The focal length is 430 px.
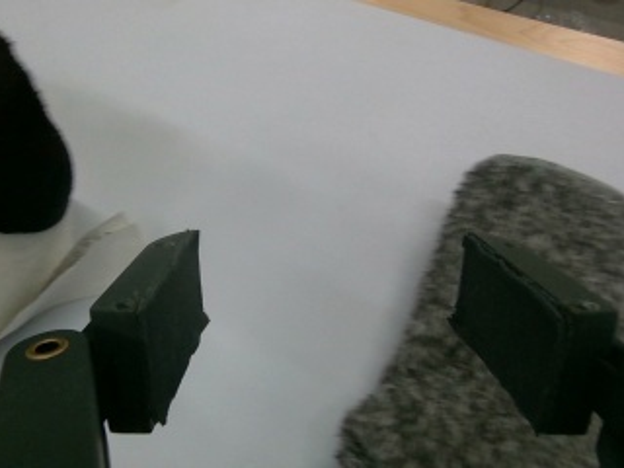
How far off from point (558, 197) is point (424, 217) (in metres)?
0.062

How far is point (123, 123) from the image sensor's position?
0.261 metres

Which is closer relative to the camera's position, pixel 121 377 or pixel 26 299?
pixel 121 377

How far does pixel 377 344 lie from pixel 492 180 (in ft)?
0.273

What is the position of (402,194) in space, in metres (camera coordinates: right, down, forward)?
(0.047, -0.021, 0.223)

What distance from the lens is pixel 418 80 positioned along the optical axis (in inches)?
10.63

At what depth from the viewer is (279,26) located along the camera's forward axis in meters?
0.308

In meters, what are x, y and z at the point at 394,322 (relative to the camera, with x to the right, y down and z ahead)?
(0.036, 0.039, 0.186)

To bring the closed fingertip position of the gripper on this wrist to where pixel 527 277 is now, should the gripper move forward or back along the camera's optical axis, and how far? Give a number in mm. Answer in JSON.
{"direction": "back", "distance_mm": 35}

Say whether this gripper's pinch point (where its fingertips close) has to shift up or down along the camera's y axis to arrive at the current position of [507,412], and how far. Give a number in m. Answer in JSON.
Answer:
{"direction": "down", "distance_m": 0.050}

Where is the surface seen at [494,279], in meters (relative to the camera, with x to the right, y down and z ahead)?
(0.036, 0.009, 0.085)

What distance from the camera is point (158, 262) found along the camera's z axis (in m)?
0.087

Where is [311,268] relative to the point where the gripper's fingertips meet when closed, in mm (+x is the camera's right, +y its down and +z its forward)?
(-5, 10, 89)

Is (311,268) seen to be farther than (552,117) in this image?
No

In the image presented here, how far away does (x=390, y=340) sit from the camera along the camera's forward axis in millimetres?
182

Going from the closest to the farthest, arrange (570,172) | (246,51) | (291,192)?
(570,172) → (291,192) → (246,51)

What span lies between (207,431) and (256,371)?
0.030 meters

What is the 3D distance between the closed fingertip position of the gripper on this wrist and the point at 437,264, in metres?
0.076

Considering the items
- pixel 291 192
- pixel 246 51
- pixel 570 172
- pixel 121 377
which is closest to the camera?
pixel 121 377

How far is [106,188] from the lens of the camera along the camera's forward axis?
0.233 metres

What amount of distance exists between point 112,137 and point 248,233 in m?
0.115

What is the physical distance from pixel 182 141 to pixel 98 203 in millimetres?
60

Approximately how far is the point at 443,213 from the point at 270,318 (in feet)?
0.331

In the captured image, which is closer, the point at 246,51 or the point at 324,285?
the point at 324,285

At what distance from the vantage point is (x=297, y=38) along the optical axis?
29.9cm

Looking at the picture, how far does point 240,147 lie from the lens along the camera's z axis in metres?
0.245

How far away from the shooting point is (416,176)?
22.9 cm
